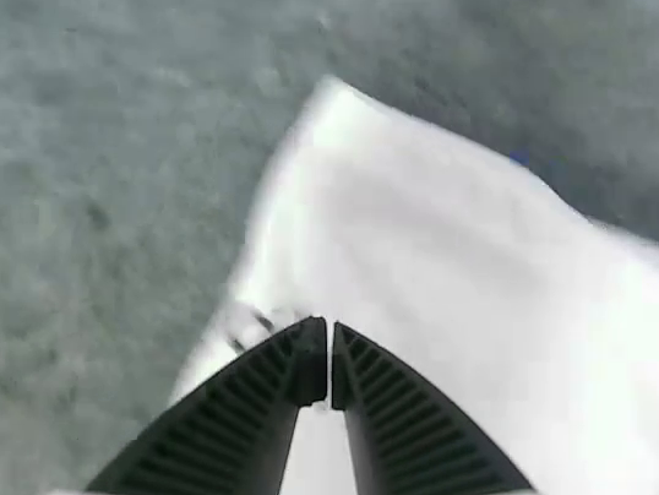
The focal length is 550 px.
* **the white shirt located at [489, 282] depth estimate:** 17.6 centimetres
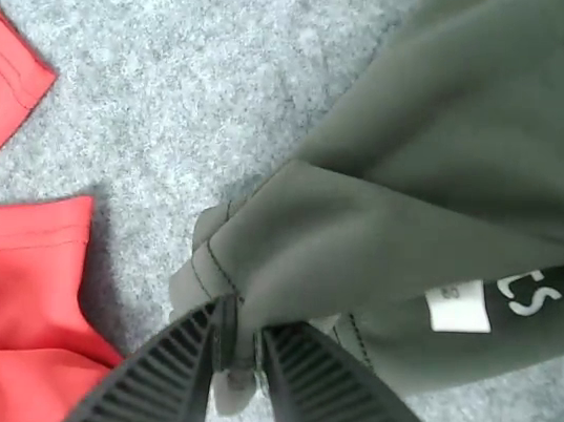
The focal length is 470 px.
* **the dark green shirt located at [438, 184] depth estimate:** 14.3 centimetres
